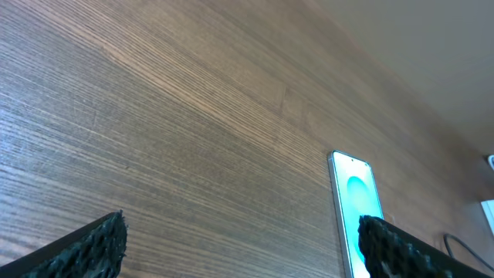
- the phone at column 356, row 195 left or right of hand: right
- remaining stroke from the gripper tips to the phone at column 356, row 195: 14.6cm
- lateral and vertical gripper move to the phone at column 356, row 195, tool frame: 11.8cm right / 10.1cm down
